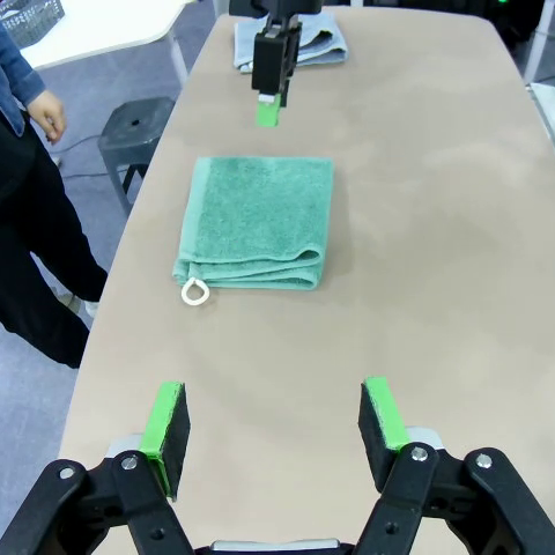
- Tell me how wide the green towel at [257, 223] is. Answer in cm. Number only.
= 17.1
- Camera-to-green towel at [257, 223] range, in cm? Number only.
= 49.4
- Tell me the distance from the viewpoint to the blue towel at [328, 46]. Answer in cm. Number only.
= 62.3
